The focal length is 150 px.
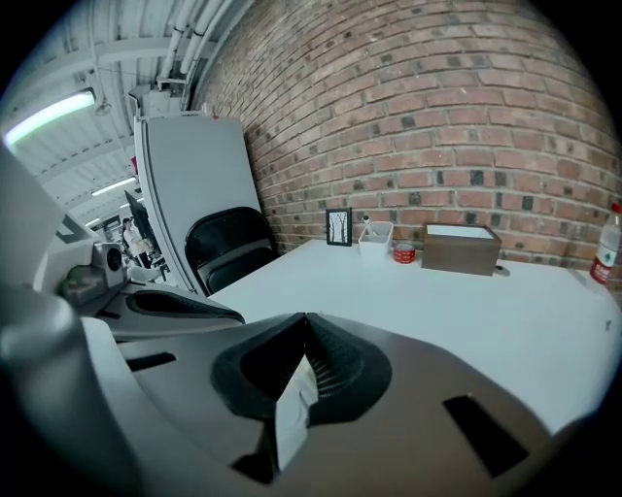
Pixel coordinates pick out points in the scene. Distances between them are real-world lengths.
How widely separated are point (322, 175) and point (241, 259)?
1.825ft

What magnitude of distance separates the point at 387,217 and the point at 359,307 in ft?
1.10

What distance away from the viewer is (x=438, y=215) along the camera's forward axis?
356 mm

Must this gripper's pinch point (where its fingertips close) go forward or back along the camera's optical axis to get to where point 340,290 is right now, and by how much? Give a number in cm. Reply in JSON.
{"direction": "forward", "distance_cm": 23.7}

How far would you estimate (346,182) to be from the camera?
1.686 feet

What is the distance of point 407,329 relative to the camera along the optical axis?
0.20m

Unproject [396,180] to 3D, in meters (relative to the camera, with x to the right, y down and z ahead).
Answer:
(0.276, -0.202, 0.403)

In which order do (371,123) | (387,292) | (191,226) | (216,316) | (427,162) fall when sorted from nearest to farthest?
(216,316) → (387,292) → (427,162) → (371,123) → (191,226)

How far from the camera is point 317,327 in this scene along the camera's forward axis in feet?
0.29

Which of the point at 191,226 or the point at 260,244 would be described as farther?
the point at 260,244

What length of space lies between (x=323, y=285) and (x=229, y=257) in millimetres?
512

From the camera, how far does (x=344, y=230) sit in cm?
56.9

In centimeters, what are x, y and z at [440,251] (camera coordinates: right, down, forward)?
(32.5, 2.0, 28.9)

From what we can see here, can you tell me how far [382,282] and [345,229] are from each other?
281 mm

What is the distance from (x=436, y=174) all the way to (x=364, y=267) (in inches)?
13.78

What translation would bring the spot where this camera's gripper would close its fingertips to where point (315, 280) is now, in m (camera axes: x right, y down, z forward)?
(0.026, 0.050, 0.301)

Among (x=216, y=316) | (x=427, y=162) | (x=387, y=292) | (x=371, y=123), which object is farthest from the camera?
(x=371, y=123)

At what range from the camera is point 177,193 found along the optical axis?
1.588 ft

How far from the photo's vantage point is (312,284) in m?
0.39

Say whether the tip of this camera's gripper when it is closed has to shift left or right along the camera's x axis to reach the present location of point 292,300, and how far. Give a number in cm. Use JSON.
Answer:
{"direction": "left", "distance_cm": 3.4}

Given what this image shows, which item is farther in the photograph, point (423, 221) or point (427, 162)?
point (423, 221)

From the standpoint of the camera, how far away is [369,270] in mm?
391

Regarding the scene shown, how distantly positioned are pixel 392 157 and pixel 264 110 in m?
0.69

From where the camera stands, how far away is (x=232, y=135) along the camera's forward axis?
626mm

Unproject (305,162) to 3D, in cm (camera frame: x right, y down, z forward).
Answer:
(-1.3, -35.4, 59.1)

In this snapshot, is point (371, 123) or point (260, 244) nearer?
point (371, 123)

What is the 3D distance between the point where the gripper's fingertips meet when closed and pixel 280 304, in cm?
25.9
